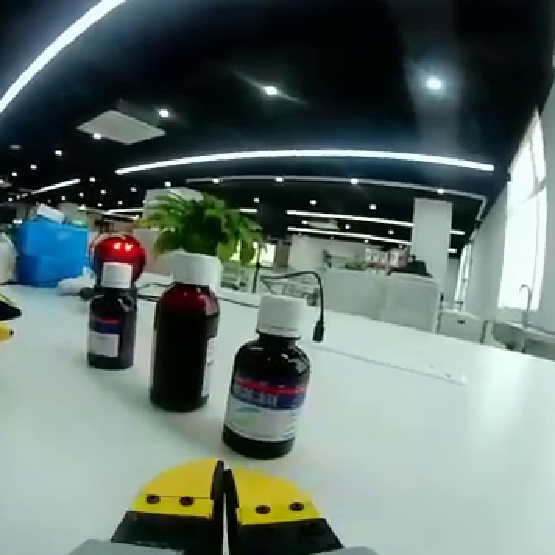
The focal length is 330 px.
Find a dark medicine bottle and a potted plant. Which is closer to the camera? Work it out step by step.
Dark medicine bottle: pixel (272, 373), depth ~ 17.8 cm
Potted plant: pixel (206, 226), depth ~ 92.8 cm
Compare the depths: 17.8 < 92.8
Closer: dark medicine bottle
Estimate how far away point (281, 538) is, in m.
0.063
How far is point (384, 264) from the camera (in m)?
4.829
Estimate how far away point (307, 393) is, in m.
0.312
